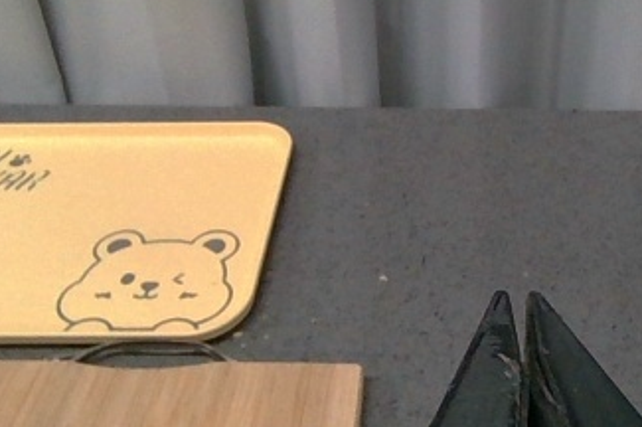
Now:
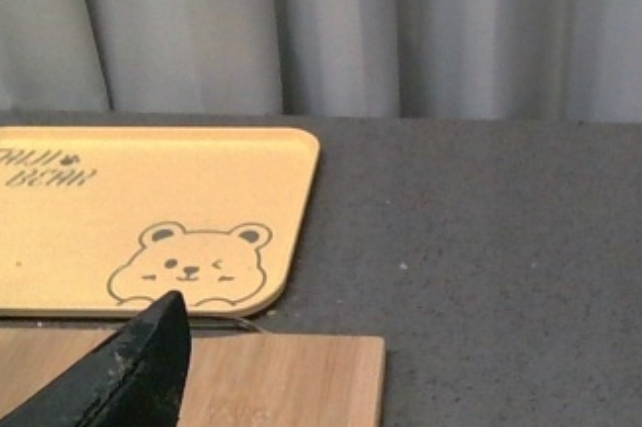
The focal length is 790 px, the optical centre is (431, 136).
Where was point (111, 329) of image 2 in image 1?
[58, 358]
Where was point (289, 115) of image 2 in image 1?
[260, 106]
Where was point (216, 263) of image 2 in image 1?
[177, 278]
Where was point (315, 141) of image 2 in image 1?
[286, 135]
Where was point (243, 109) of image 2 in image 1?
[211, 100]
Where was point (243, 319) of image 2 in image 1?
[206, 344]
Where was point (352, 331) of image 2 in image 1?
[327, 355]
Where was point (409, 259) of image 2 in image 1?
[390, 270]
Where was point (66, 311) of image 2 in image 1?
[8, 337]
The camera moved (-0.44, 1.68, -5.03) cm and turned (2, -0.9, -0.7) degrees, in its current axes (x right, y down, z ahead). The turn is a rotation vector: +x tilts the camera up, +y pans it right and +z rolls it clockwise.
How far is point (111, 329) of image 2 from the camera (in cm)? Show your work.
In image 1: (58, 358)
Lens distortion: small
Without the rotation = (58, 358) rotated by (-2, 0.9, 0.7) degrees = (66, 382)
Shift in y = 382 − 329 = 53 px
Pixels from centre = 382 − 136 = 246 px
Depth = (focal length × move down − pixels from centre × move ahead) ÷ shift = (790 × 1.68 − 246 × (-5.03)) ÷ 53 = (1327.2 − (-1237.38)) ÷ 53 = 2564.58 ÷ 53 = 48.4 cm
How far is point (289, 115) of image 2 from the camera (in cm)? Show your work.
In image 1: (260, 106)
Lens distortion: small
Without the rotation = (260, 106) rotated by (-2, 0.9, 0.7) degrees = (273, 132)
Shift in y = 132 − 115 = 17 px
Pixels from centre = 132 − 136 = -4 px
Depth = (focal length × move down − pixels from centre × move ahead) ÷ shift = (790 × 1.68 − (-4) × (-5.03)) ÷ 17 = (1327.2 − 20.12) ÷ 17 = 1307.08 ÷ 17 = 76.9 cm
